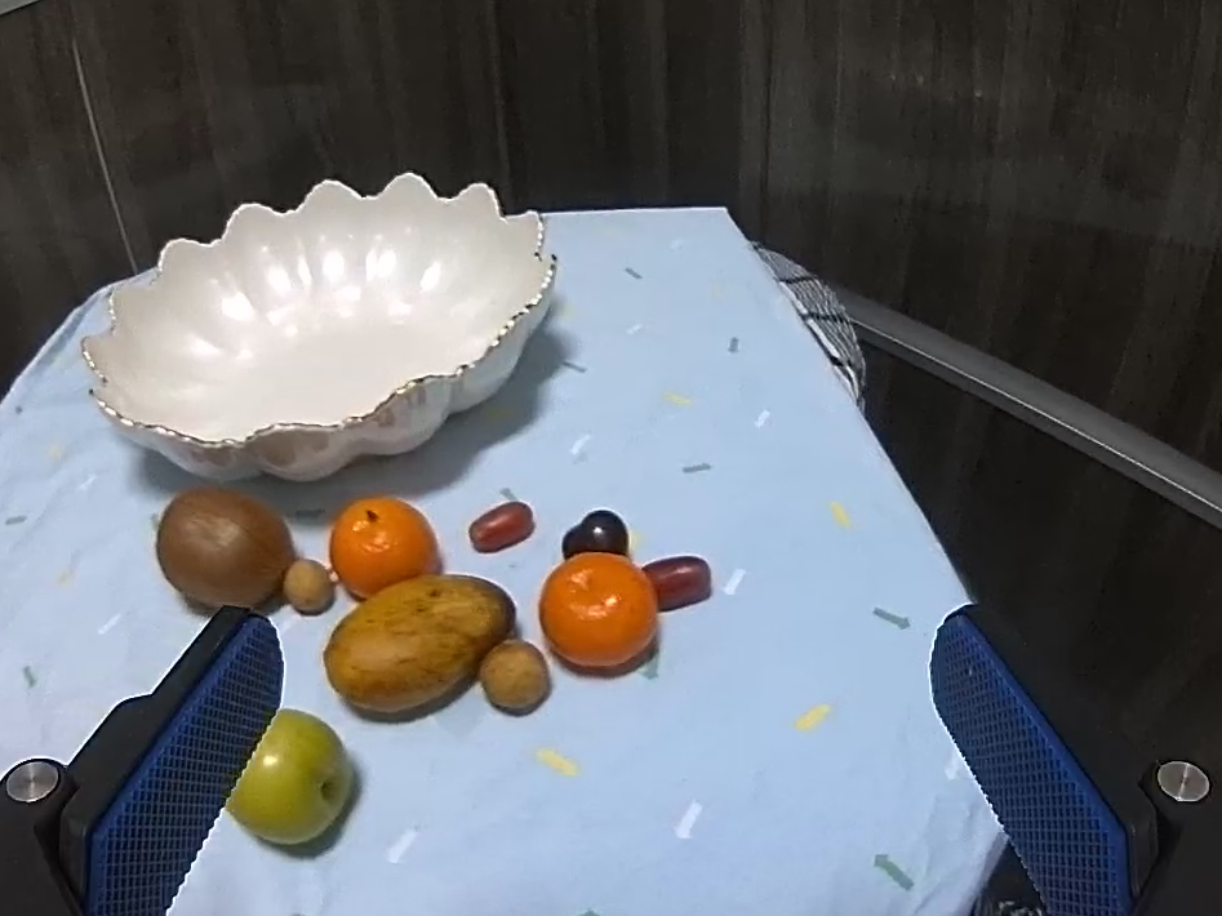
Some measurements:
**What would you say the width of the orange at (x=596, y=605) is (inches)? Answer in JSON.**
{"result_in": 1.7}

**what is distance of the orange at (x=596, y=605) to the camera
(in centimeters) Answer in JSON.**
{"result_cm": 28.0}

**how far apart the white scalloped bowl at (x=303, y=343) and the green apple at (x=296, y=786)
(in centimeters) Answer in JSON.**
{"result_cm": 33.2}

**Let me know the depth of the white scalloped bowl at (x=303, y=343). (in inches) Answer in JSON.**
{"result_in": 19.4}

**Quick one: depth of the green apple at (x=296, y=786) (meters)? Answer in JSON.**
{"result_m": 0.215}

